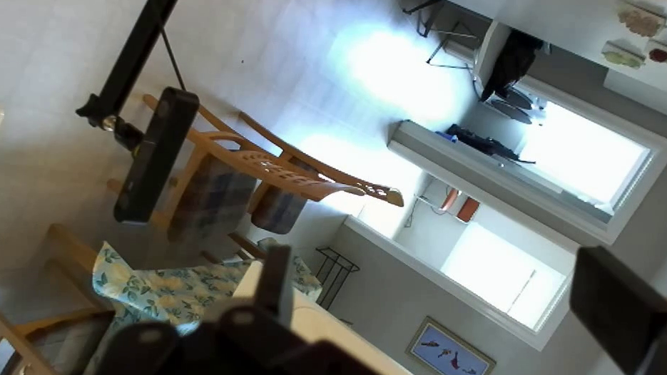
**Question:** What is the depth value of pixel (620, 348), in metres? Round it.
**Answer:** 0.13

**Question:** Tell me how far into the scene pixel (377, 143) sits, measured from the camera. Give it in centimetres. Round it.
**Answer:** 450

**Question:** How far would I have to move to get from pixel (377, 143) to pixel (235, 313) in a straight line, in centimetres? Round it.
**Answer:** 442

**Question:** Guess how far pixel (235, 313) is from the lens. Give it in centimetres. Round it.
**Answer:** 11

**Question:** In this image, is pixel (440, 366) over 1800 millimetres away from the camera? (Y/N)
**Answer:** Y.

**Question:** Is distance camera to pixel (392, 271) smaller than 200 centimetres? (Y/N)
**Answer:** N.

